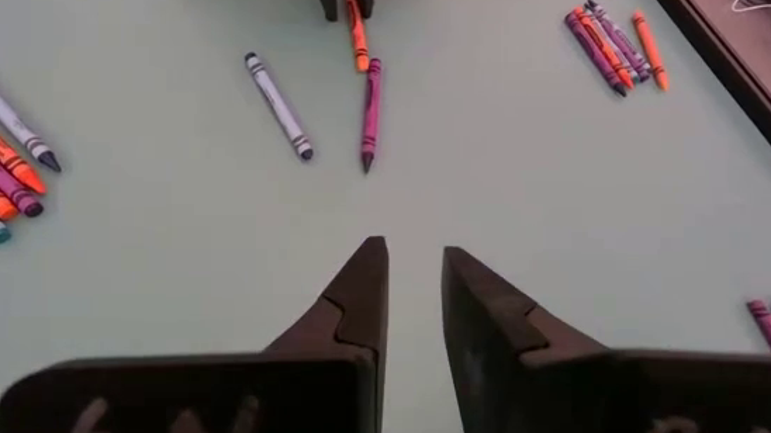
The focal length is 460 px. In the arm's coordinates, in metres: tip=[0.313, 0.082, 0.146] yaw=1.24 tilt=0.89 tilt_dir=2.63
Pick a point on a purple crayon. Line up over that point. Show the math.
Purple crayon: pixel (4, 180)
Spot straight below the gripper: (342, 352)
Gap right in the picture ≈ -0.162 m
Gap up in the picture ≈ 0.067 m
Picture right, in the arm's axes = (cos(yaw), sin(yaw)) = (cos(1.24), sin(1.24)) = (0.325, 0.946)
Picture up, in the arm's axes = (-sin(yaw), cos(yaw)) = (-0.946, 0.325)
Move = gap right × picture right + gap up × picture up = -0.162 × (0.325, 0.946) + 0.067 × (-0.946, 0.325) = (-0.116, -0.131) m
Goal = tip + move = (0.313, 0.082) + (-0.116, -0.131) = (0.197, -0.049) m
Length of the move = √((-0.116)² + (-0.131)²) = 0.175 m
Lined up to begin with (within 0.02 m)? 0.175 ≥ 0.02, so no
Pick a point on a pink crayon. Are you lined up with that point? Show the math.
Pink crayon: pixel (373, 86)
Spot straight below the gripper: (342, 352)
Gap right in the picture ≈ 0.015 m
Gap up in the picture ≈ 0.167 m
Picture right, in the arm's axes = (cos(yaw), sin(yaw)) = (cos(1.24), sin(1.24)) = (0.325, 0.946)
Picture up, in the arm's axes = (-sin(yaw), cos(yaw)) = (-0.946, 0.325)
Move = gap right × picture right + gap up × picture up = 0.015 × (0.325, 0.946) + 0.167 × (-0.946, 0.325) = (-0.153, 0.068) m
Goal = tip + move = (0.313, 0.082) + (-0.153, 0.068) = (0.160, 0.150) m
Length of the move = √((-0.153)² + 0.068²) = 0.167 m
Lined up (within 0.02 m)? 0.167 ≥ 0.02, so no
